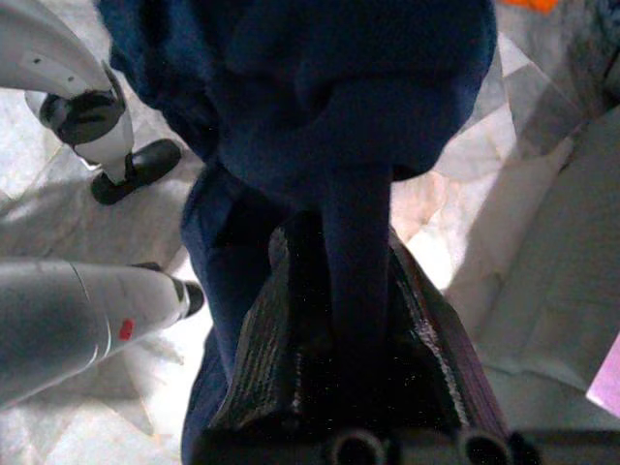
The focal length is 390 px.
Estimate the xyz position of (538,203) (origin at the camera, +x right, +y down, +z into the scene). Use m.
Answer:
(0.524, -0.056, 0.899)

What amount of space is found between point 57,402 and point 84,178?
0.408 meters

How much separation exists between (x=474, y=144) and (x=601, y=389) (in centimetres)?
57.3

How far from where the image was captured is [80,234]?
722mm

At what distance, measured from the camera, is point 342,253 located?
62mm

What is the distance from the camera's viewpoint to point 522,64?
959 mm

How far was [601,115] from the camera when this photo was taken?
971mm

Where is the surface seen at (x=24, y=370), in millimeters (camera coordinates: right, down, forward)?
(-161, 80, 222)

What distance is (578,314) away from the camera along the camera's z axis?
0.578m

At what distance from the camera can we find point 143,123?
0.768 meters

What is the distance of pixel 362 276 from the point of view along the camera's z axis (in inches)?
2.40

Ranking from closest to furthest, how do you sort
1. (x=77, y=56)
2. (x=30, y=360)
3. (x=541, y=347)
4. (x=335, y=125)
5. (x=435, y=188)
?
(x=335, y=125), (x=30, y=360), (x=77, y=56), (x=541, y=347), (x=435, y=188)

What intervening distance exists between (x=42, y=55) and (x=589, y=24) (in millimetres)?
1231

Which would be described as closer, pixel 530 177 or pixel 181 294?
pixel 181 294

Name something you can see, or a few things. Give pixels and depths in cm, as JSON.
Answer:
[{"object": "dark cloth", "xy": [339, 87], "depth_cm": 6.1}]

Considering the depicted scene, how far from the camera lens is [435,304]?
64mm

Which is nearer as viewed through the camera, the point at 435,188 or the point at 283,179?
the point at 283,179

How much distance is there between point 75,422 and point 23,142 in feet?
1.704
